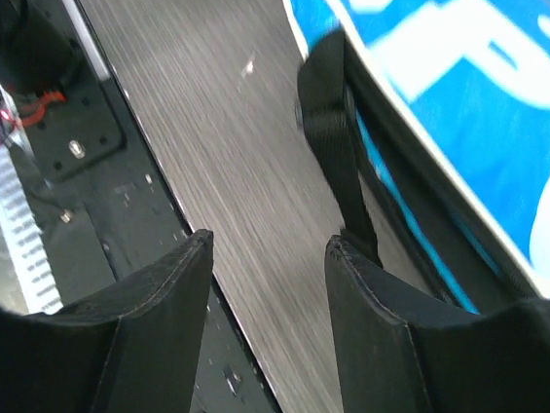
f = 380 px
**Question:** depth of the point at (x=313, y=316)
[m] Format: JSON
**Answer:** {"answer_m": 0.256}

**Question:** Estimate how far from the lens the point at (x=437, y=234) is. [m] Format: JSON
**Answer:** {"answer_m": 0.155}

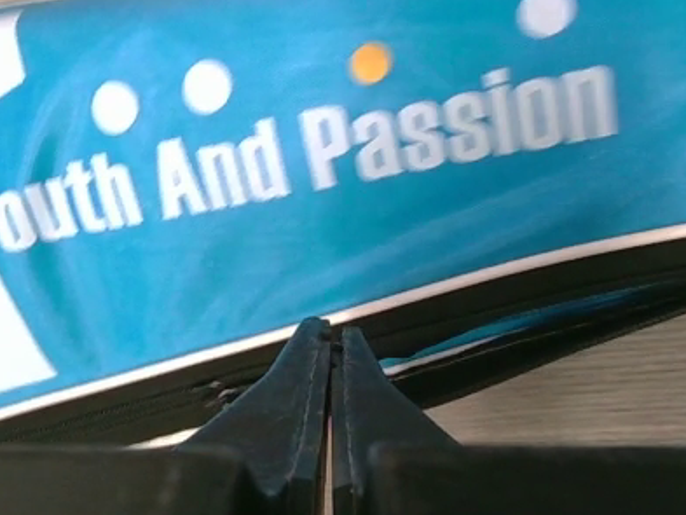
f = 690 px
**Question:** depth of the point at (x=372, y=203)
[m] Format: JSON
**Answer:** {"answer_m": 0.166}

**Question:** Estimate how far from the lens the point at (x=505, y=233) is. [m] Format: JSON
**Answer:** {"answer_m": 0.164}

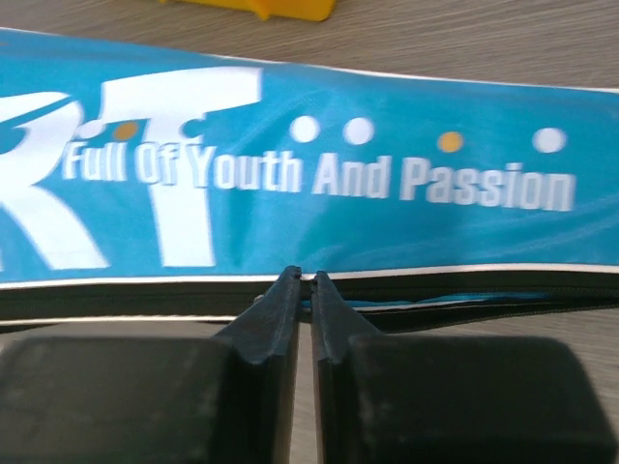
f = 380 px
**Question:** depth of the point at (x=172, y=119)
[m] Format: JSON
**Answer:** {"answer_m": 0.176}

**Question:** Estimate how far from the lens the point at (x=313, y=115) is. [m] Format: JSON
**Answer:** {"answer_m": 0.169}

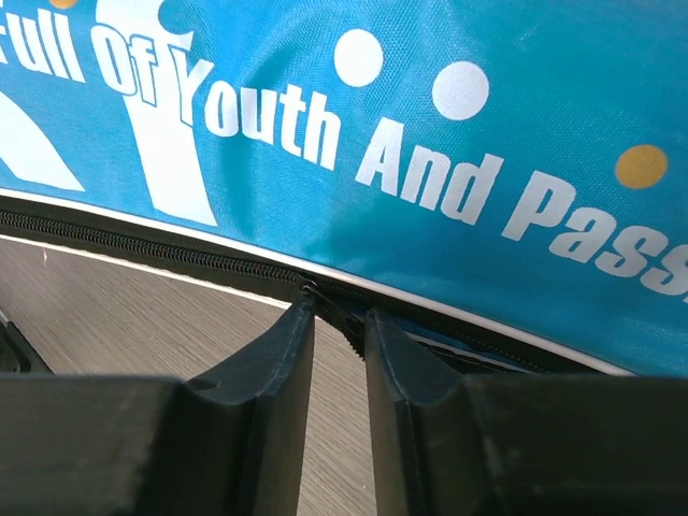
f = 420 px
**Question:** depth of the point at (x=358, y=420)
[m] Format: JSON
**Answer:** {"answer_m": 0.216}

**Question:** Estimate how far from the lens the point at (x=455, y=53) is. [m] Format: JSON
**Answer:** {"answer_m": 0.100}

